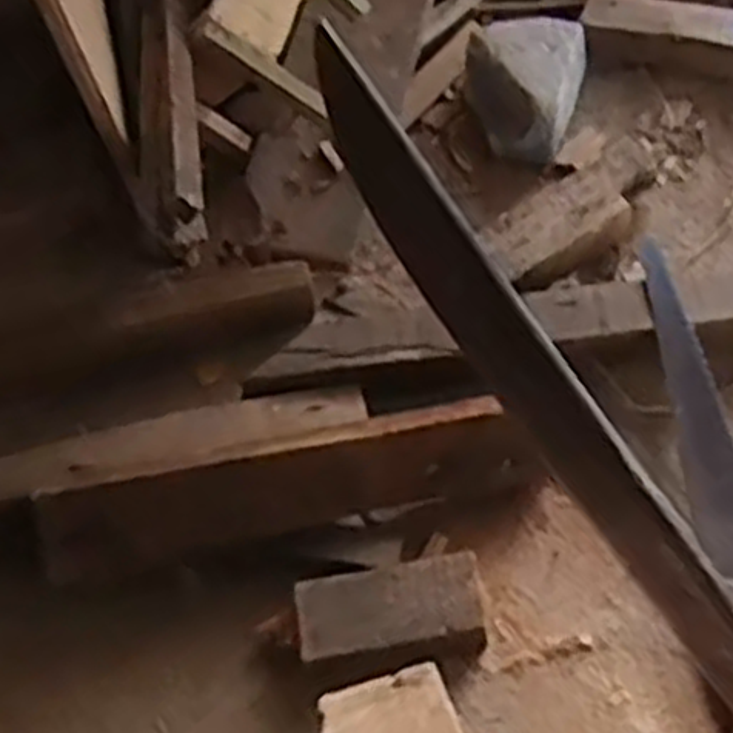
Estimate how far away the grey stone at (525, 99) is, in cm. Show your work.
Edges: (525, 17), (525, 162)
Actual span ≈ 14.0 cm
Span in the image = 162 - 17 = 145 px
Focal length ≈ 1090 px
Depth = focal length × actual span / span in the image = 1090 × 14.0 / 145 = 105.2 cm
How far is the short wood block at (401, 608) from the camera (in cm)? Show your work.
Edges: (297, 620), (481, 595)
Actual span ≈ 13.2 cm
Span in the image = √((481 - 297)² + (620 - 595)²) = 186 px
Depth = focal length × actual span / span in the image = 1090 × 13.2 / 186 = 77.4 cm
